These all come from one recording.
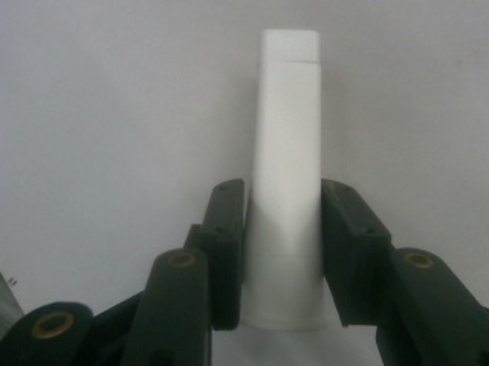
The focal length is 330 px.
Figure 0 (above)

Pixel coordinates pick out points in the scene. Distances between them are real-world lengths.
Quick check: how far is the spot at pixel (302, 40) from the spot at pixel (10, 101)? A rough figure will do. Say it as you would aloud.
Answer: Five inches.
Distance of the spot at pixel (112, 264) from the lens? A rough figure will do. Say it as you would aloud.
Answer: Five inches.
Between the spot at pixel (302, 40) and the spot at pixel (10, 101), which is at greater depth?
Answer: The spot at pixel (10, 101).
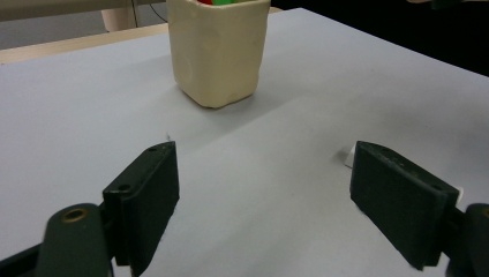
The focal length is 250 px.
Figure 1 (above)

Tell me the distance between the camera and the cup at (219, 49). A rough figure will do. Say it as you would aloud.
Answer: Nine inches.
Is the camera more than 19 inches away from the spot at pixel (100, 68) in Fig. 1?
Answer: No.
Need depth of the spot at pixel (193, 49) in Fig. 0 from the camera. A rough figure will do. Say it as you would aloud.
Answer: Five inches.
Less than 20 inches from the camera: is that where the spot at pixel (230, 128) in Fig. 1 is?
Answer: Yes.
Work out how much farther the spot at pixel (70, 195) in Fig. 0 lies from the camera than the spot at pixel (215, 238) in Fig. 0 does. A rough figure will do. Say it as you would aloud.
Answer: Two inches.
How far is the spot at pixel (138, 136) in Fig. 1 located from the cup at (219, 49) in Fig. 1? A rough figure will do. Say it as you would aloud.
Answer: Five inches.
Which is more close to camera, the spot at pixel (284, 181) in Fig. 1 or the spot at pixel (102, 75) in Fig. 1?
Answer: The spot at pixel (284, 181) in Fig. 1.
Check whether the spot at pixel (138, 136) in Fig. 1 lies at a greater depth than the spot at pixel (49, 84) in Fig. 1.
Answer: No.
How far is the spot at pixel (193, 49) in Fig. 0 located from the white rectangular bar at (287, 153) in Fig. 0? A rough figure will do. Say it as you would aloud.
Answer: Three inches.
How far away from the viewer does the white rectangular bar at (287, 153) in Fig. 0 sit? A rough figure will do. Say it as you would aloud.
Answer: Three inches.
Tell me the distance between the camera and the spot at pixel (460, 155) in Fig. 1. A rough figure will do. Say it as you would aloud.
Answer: Eleven inches.
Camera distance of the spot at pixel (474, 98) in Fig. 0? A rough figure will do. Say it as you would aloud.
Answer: Five inches.
